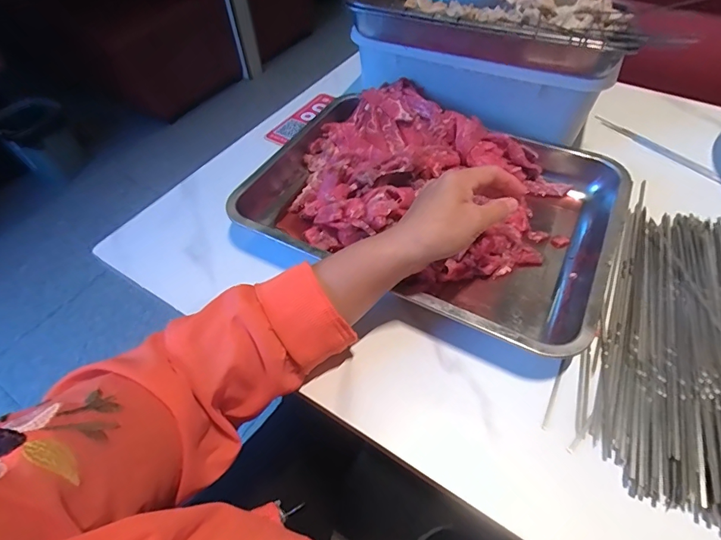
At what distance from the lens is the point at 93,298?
129.0 cm

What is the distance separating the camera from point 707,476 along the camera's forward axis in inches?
11.88

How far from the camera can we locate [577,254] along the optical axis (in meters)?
0.435

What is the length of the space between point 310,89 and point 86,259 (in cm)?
114.1

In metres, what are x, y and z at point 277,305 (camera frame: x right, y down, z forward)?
(-0.067, 0.029, 0.328)

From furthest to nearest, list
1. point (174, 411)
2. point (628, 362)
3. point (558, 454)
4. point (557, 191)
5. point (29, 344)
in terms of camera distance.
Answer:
point (29, 344), point (557, 191), point (628, 362), point (558, 454), point (174, 411)

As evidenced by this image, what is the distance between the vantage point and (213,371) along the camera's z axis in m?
0.307

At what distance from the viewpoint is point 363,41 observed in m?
0.548

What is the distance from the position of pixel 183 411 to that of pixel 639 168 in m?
0.595

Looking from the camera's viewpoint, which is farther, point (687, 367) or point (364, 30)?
point (364, 30)

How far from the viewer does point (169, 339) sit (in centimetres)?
32.8

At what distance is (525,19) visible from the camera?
21.00 inches

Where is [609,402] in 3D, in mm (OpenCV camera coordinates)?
(214, 114, 349)

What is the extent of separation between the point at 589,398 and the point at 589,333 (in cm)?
5.9

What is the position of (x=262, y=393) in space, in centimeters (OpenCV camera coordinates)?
(-8.1, 10.3, 33.7)

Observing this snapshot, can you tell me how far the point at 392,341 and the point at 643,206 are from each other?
1.171ft

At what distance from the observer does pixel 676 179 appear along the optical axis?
51.7cm

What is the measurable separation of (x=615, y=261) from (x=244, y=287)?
0.388 metres

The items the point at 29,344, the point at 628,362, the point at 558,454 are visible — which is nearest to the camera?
the point at 558,454

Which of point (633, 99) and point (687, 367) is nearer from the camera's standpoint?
point (687, 367)

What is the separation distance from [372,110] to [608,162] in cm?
29.3

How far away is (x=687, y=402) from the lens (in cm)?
33.4

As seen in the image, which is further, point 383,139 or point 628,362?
point 383,139
